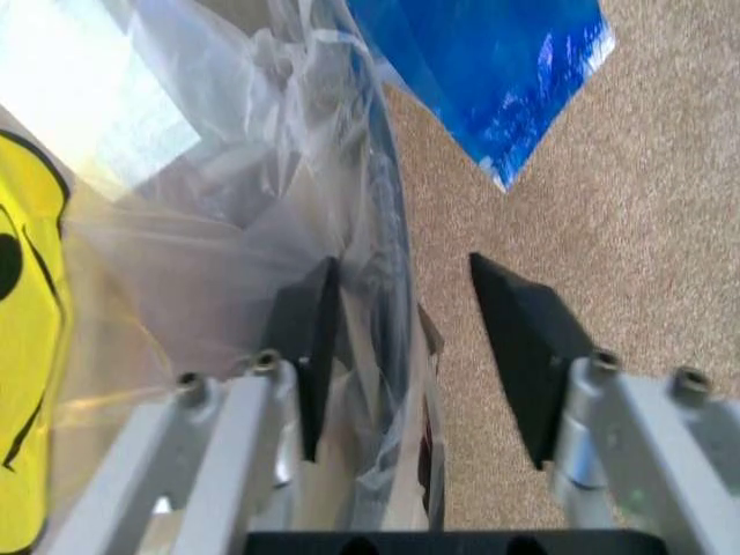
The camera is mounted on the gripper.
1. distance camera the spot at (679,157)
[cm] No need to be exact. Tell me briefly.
From the lens, the spot at (679,157) is about 30 centimeters away.
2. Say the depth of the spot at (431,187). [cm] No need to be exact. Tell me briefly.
The camera sees the spot at (431,187) at a depth of 34 centimeters.
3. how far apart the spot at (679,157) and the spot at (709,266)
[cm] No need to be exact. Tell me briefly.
A string stretched from the spot at (679,157) to the spot at (709,266) would measure 7 centimeters.
